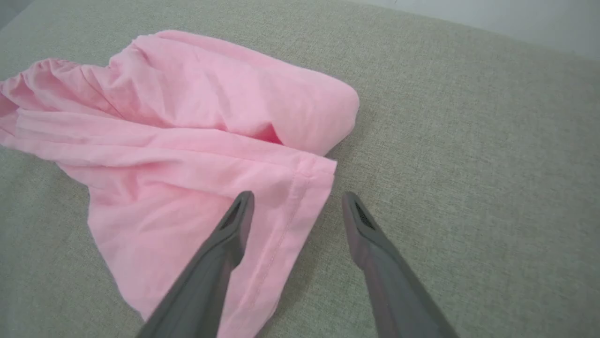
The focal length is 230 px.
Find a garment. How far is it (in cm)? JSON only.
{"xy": [187, 140], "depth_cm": 14.8}
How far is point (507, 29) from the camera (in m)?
0.32
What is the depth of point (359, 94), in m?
0.20
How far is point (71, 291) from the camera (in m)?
0.17
